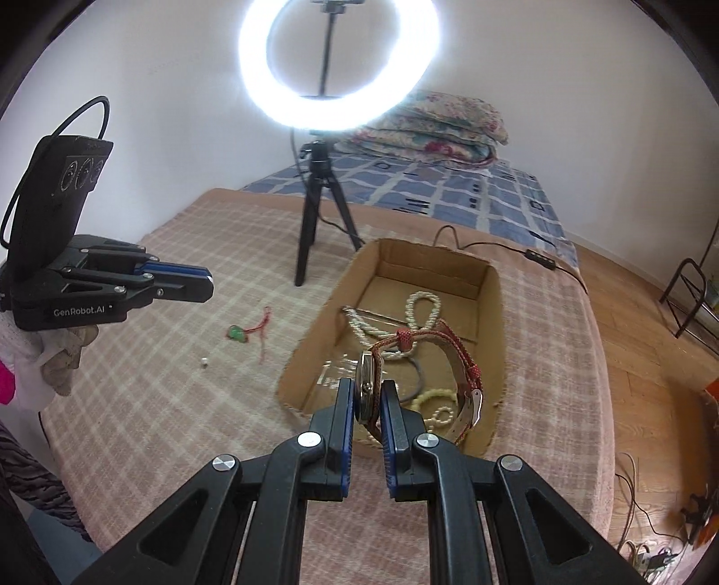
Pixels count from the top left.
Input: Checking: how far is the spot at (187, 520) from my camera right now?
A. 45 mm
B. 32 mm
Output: A
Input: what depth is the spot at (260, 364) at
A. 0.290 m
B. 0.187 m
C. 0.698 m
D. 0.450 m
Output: A
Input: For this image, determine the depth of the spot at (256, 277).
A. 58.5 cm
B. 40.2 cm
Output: B
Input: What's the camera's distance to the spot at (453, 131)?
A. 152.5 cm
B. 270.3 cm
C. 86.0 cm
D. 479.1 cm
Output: C
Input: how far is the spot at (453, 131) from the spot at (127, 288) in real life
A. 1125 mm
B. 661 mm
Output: A
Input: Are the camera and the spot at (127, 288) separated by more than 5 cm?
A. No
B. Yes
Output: B
